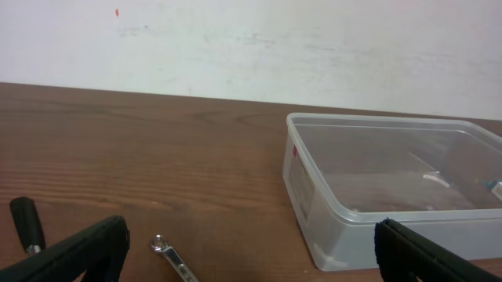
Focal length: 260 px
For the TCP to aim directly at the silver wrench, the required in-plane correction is 91 millimeters to the left and 141 millimeters down.
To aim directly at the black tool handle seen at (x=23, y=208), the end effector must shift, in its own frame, down.
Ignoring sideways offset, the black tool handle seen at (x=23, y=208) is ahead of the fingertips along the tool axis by 144 millimeters.
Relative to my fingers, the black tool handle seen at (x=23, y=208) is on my left.
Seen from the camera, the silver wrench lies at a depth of 259 millimeters.
